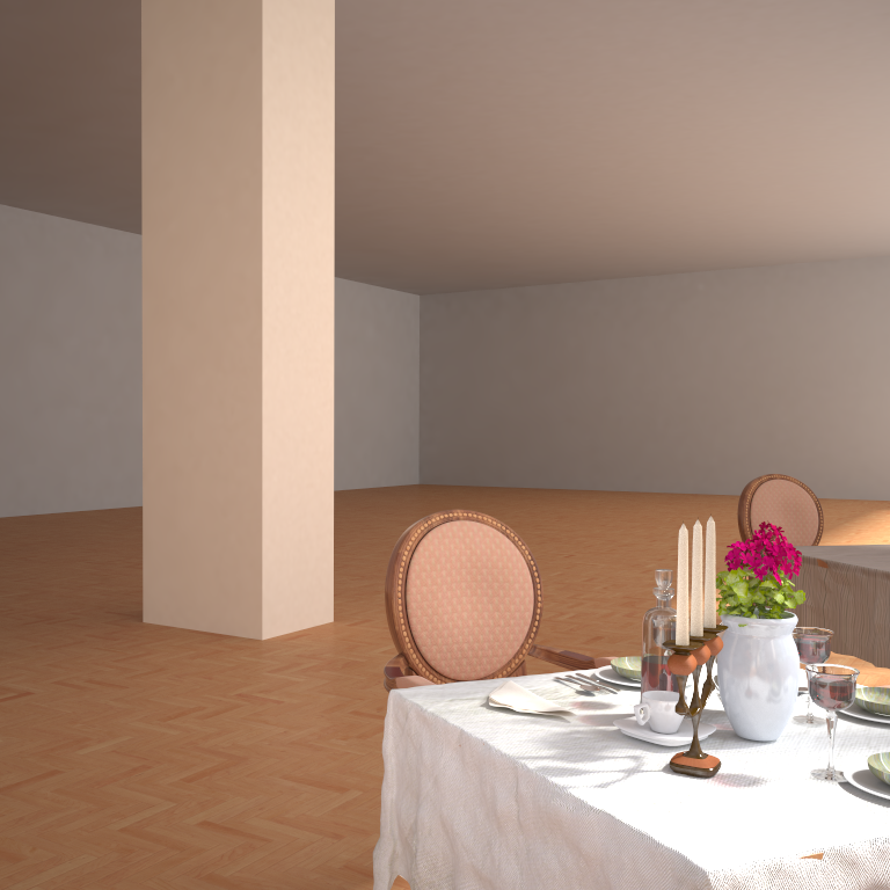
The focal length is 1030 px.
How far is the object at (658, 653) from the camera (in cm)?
155.0
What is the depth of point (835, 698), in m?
1.253
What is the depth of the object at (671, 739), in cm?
145.6
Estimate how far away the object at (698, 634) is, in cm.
131.2
